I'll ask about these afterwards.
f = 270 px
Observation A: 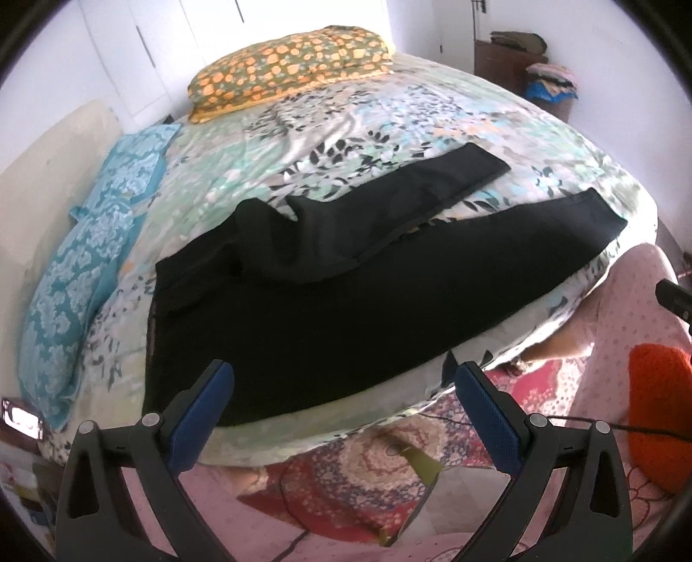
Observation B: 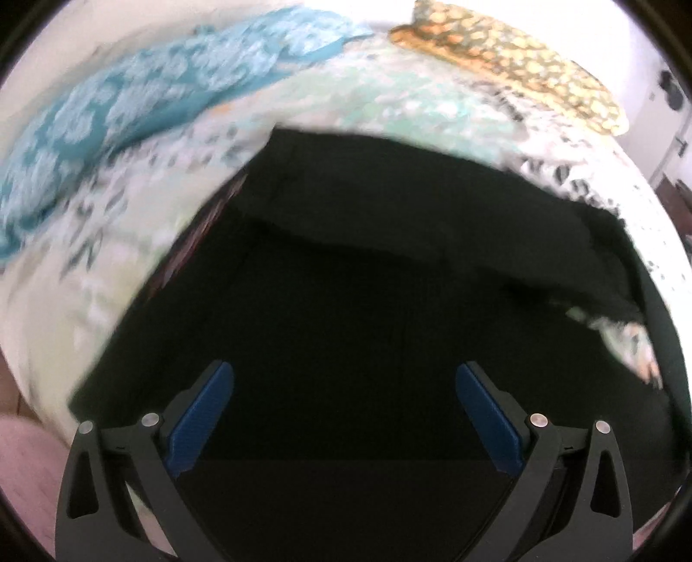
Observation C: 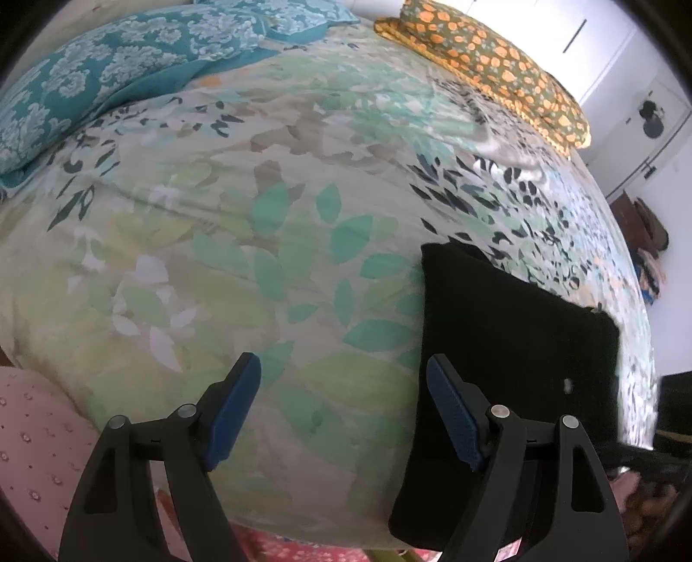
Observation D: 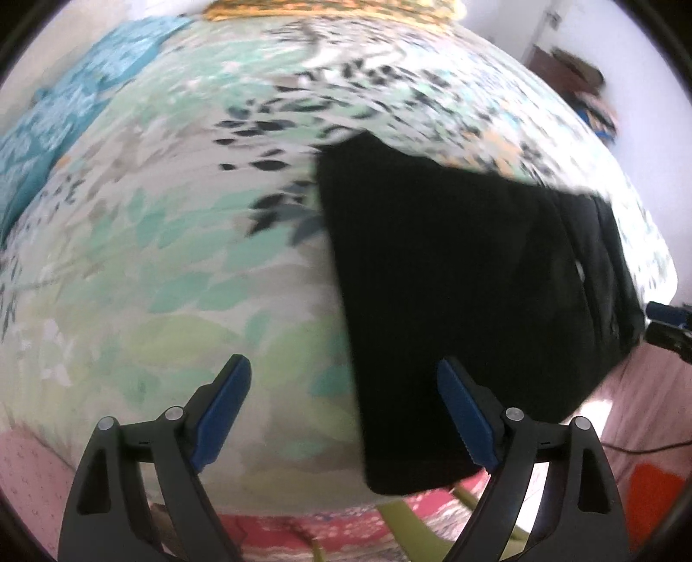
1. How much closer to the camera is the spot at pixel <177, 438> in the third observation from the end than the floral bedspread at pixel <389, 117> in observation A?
59.2 centimetres
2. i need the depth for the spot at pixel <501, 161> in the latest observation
28.6 centimetres
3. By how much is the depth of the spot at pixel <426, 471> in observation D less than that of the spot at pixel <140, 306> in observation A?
33.3 centimetres
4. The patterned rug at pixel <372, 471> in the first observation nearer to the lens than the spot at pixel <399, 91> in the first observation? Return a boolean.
true
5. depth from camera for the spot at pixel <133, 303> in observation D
17.1 centimetres
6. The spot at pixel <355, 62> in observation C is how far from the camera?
47.2 centimetres
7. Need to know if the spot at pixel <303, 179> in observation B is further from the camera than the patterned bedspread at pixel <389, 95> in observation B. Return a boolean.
false
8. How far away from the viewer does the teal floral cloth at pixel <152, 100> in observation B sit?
27.1 centimetres
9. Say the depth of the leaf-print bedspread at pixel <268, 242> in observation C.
21.0 centimetres
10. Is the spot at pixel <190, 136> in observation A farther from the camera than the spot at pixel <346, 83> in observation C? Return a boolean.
true
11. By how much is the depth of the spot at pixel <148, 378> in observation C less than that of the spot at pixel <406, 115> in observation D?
17.6 centimetres
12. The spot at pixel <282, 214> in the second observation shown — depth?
18.8 centimetres
